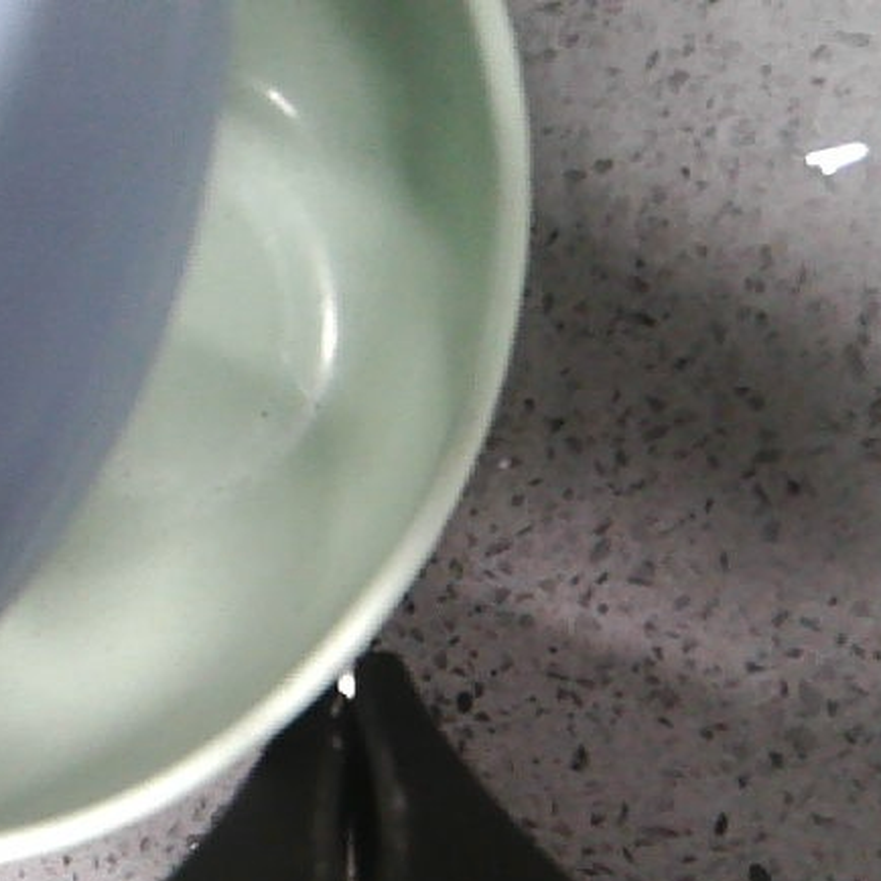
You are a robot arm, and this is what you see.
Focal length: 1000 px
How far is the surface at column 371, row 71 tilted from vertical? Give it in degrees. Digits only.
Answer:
30
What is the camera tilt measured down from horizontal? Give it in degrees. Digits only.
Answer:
81
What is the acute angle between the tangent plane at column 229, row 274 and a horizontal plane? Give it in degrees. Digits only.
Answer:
5
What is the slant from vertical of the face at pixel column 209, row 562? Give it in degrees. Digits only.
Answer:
53
